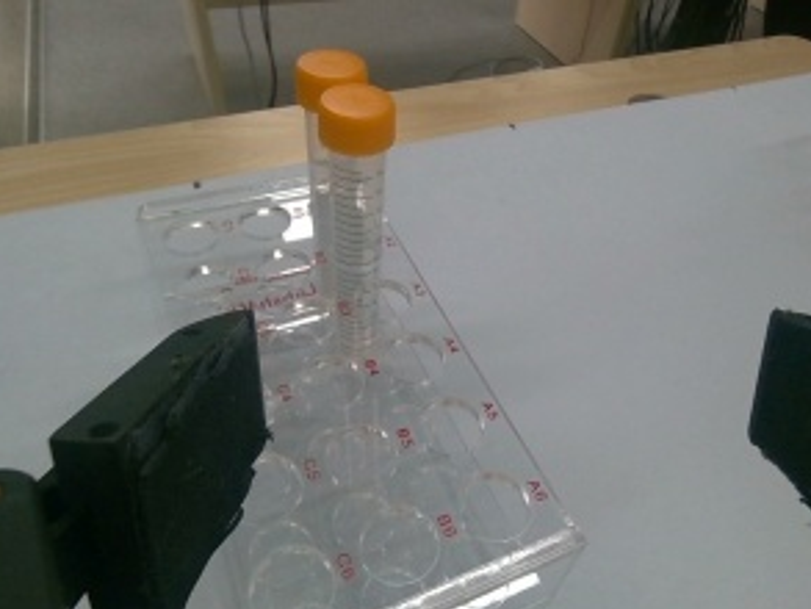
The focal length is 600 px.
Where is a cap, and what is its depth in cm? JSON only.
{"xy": [358, 109], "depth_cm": 15.8}
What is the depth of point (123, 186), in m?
0.354
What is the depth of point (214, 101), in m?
1.500
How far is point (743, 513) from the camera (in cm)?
22.4
